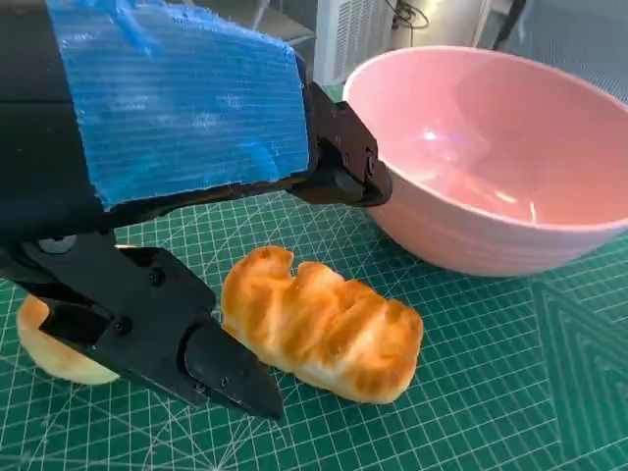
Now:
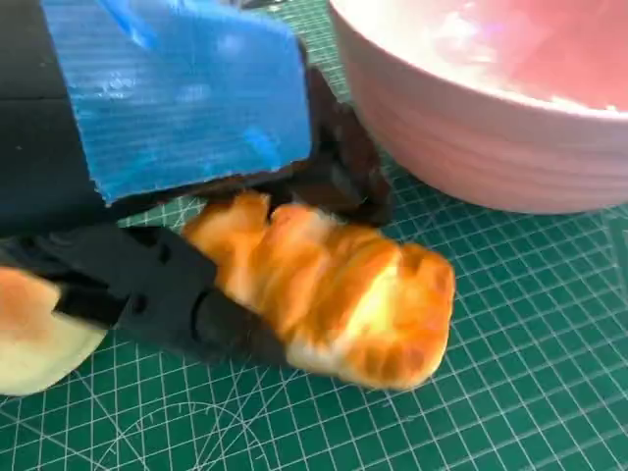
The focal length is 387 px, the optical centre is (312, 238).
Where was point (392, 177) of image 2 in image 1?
[379, 238]
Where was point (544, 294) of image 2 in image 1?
[485, 332]
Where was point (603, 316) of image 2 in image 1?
[525, 350]
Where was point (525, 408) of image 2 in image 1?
[468, 411]
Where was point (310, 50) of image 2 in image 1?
hidden
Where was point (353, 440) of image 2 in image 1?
[347, 428]
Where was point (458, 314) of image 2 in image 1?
[424, 344]
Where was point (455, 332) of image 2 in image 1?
[422, 357]
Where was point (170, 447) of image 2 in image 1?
[210, 429]
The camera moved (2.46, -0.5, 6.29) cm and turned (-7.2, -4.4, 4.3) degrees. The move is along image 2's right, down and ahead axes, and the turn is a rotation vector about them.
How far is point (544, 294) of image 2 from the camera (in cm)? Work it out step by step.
Same point in image 1: (485, 332)
Lens distortion: small
With the camera's turn undone = (485, 332) rotated by (7.2, 4.4, -4.3) degrees = (523, 270)
Shift in y = 270 - 294 = -24 px
Pixels from centre = 270 - 238 = 32 px
Depth = (focal length * move down - pixels from centre * move ahead) / shift = (387 * (-0.5) - 32 * 6.29) / (-24) = (-193.5 - 201.28) / (-24) = -394.78 / (-24) = 16.4 cm
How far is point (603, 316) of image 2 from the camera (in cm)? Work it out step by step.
Same point in image 1: (525, 350)
Lens distortion: small
With the camera's turn undone = (525, 350) rotated by (7.2, 4.4, -4.3) degrees = (566, 285)
Shift in x = 566 - 603 = -37 px
Pixels from centre = 566 - 312 = 254 px
Depth = (focal length * move right - pixels from centre * move ahead) / shift = (387 * 2.46 - 254 * 6.29) / (-37) = (952.02 - 1597.66) / (-37) = -645.64 / (-37) = 17.4 cm
